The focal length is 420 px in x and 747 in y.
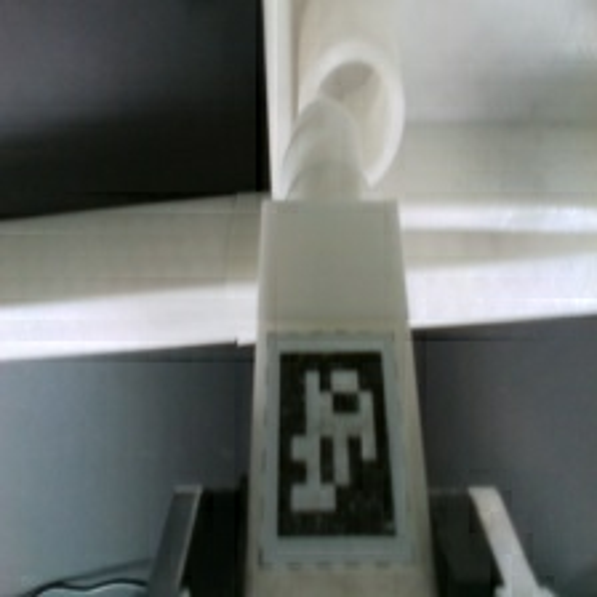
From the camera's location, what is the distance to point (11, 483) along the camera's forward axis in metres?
0.311

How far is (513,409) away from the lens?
25.4cm

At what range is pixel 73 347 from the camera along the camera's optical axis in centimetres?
18.2

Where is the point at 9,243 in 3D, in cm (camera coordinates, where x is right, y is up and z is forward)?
(-12.9, 1.2, 18.6)

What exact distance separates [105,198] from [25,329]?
44mm

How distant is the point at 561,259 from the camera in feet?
0.512

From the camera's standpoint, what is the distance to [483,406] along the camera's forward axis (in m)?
0.252

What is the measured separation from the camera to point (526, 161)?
16.0 cm

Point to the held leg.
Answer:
(334, 347)

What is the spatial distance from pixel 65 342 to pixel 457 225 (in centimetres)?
16.2

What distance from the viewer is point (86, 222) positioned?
186 mm

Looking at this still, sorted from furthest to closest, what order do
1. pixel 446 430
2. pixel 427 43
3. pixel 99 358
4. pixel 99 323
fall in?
pixel 446 430 → pixel 99 358 → pixel 99 323 → pixel 427 43

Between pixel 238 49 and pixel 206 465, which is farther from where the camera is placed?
pixel 206 465

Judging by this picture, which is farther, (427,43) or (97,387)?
(97,387)

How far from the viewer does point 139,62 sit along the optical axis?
157 millimetres

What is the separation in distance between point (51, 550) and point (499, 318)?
0.374 metres

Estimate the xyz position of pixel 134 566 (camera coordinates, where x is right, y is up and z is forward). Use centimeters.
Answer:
(-15.1, -13.8, 38.0)

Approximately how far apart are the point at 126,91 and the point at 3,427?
0.195m
